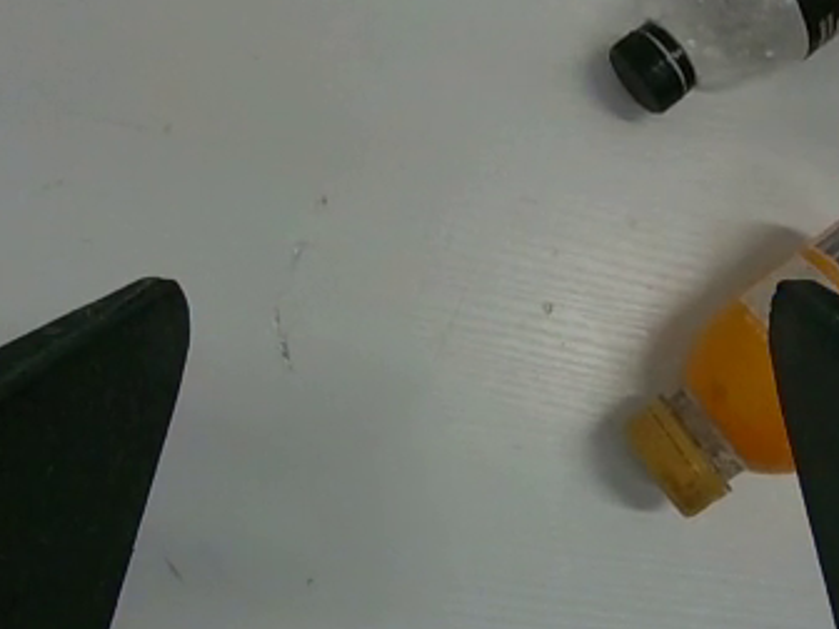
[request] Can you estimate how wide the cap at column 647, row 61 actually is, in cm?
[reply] 2.6 centimeters
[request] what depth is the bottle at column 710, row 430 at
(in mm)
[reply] 321 millimeters
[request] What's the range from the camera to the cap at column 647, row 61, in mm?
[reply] 352 millimeters
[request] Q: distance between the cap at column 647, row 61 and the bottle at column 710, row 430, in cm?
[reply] 13.1 centimeters
